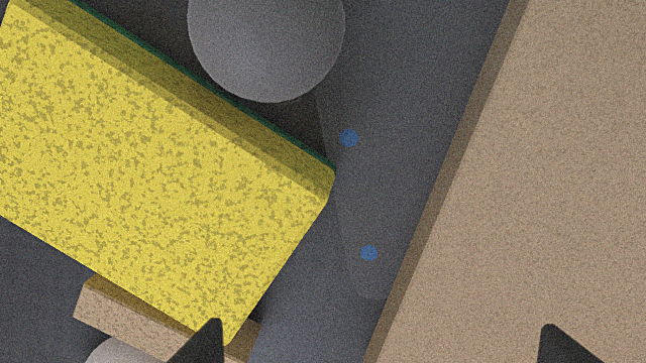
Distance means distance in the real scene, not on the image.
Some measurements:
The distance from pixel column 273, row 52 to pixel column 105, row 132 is 0.06 meters.
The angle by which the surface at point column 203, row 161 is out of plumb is 90°.
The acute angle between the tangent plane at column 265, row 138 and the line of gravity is 0°.
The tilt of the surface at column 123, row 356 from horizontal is 70°.
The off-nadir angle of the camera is 21°.
